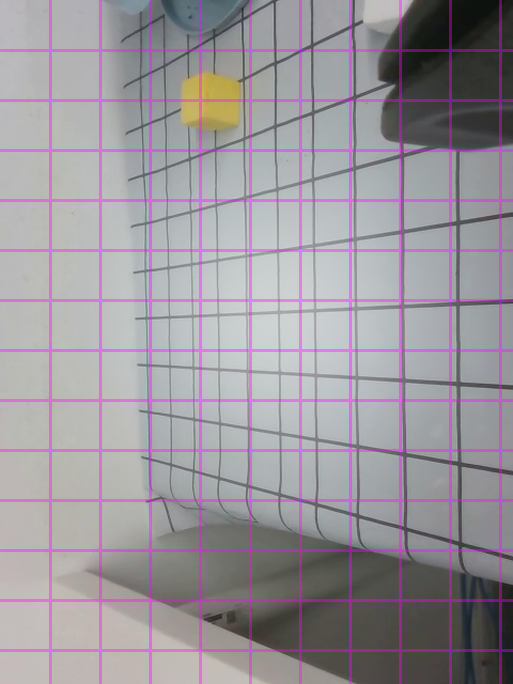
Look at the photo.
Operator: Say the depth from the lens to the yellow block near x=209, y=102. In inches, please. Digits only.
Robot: 23.0
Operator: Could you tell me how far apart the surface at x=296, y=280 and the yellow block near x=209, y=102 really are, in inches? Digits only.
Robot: 7.2
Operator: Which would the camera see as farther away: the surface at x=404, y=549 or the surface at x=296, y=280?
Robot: surface at x=296, y=280
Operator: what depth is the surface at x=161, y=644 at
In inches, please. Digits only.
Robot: 20.7
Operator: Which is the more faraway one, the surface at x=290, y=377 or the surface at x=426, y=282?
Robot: surface at x=290, y=377
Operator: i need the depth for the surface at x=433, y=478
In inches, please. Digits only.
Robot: 17.6
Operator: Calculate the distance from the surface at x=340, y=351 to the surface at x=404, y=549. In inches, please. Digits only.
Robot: 6.0
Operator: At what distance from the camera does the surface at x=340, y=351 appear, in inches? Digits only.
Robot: 20.1
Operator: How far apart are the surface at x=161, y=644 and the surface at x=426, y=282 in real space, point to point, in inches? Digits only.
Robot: 13.8
